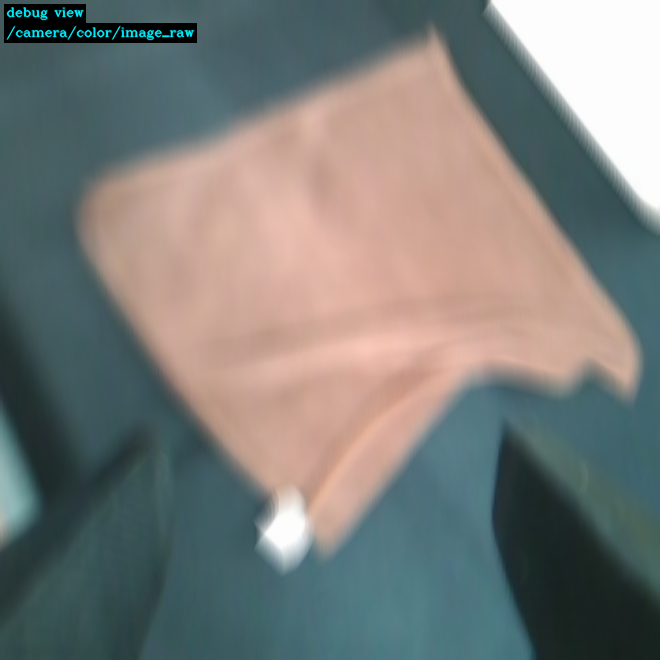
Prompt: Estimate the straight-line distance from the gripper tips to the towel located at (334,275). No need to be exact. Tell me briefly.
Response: The straight-line distance between the gripper tips and the towel located at (334,275) is 0.39 m.

